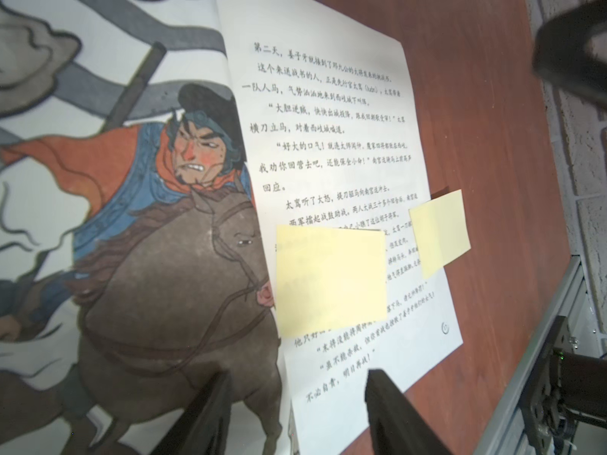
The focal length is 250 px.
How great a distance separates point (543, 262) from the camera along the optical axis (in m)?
0.37

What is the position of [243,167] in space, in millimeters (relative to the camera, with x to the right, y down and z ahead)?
(-26, -24, 111)

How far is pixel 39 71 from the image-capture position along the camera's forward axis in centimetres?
7.8

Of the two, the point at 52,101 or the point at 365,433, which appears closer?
the point at 52,101

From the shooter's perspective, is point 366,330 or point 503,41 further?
point 503,41

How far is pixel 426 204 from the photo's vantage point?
0.20m

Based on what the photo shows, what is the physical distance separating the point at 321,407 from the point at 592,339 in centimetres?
65.2

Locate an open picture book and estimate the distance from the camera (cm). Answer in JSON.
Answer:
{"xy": [100, 236], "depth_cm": 8.1}

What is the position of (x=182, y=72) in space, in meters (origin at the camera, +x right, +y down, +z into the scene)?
(-0.048, -0.057, 0.100)

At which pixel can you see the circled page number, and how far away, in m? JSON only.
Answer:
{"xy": [445, 327], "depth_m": 0.203}

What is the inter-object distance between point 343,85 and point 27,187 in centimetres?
14.9

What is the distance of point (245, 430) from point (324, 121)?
14.4cm

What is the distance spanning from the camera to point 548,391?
30.2 cm

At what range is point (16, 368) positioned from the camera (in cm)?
6.9

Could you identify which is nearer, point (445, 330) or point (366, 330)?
point (366, 330)

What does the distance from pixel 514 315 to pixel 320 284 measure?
291 mm

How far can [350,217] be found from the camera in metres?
0.15

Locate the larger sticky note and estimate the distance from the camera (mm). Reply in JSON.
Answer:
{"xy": [331, 280], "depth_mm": 137}

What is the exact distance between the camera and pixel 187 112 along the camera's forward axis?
10.0 centimetres

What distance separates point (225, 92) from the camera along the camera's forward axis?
0.11 metres
